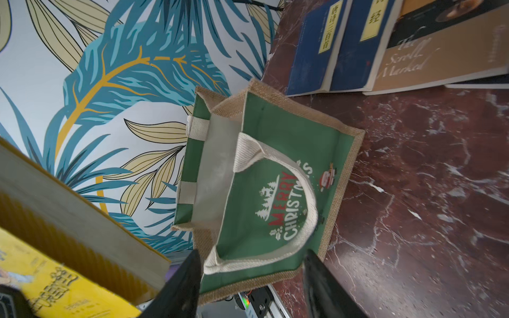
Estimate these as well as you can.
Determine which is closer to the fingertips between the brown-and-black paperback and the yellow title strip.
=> The brown-and-black paperback
